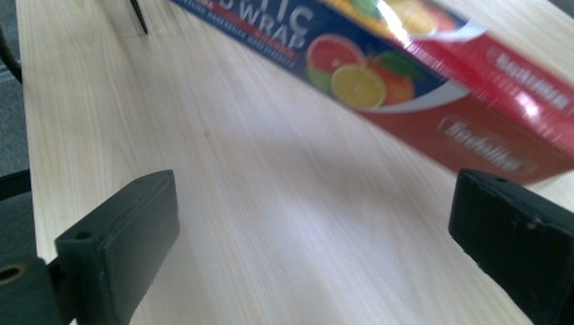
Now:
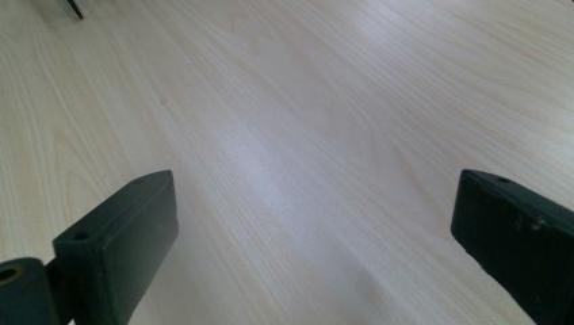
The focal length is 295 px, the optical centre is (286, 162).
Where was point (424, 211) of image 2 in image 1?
[402, 283]
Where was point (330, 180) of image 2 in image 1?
[333, 239]
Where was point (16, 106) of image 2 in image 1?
[84, 110]
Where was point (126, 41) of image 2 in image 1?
[182, 65]
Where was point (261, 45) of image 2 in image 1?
[299, 96]
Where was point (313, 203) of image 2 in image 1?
[314, 256]
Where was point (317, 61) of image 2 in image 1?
[344, 123]
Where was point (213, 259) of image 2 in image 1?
[227, 285]
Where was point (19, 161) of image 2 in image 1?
[83, 163]
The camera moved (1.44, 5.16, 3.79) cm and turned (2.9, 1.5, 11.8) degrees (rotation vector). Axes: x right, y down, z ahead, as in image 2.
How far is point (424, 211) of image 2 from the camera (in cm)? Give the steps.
Same point in image 1: (402, 283)
Lens distortion: small
Without the rotation = (402, 283) rotated by (-2.9, -1.5, -11.8) degrees = (419, 273)
Parallax in y = 273 - 211 = 62 px
Pixels from centre = 273 - 162 = 111 px
Depth = (focal length * move down - pixels from centre * move ahead) / parallax = (295 * 5.16 - 111 * 3.79) / 62 = (1522.2 - 420.69) / 62 = 1101.51 / 62 = 17.8 cm
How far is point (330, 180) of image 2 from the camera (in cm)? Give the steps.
Same point in image 1: (333, 239)
Lens distortion: small
Without the rotation = (333, 239) rotated by (-2.9, -1.5, -11.8) degrees = (342, 244)
Parallax in y = 244 - 180 = 64 px
Pixels from centre = 244 - 162 = 82 px
Depth = (focal length * move down - pixels from centre * move ahead) / parallax = (295 * 5.16 - 82 * 3.79) / 64 = (1522.2 - 310.78) / 64 = 1211.42 / 64 = 18.9 cm
